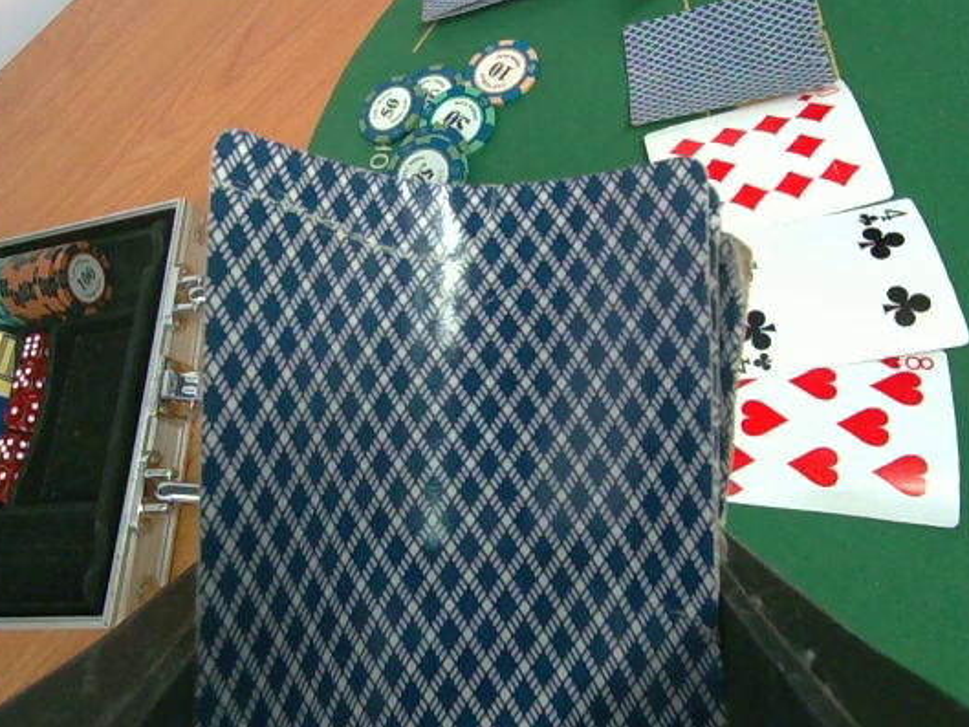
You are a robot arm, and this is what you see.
Q1. What offset, measured in the gripper's frame, separates the fingertips from the chip at pixel 504,70?
A1. 1.5 cm to the right, then 2.1 cm up, then 30.8 cm forward

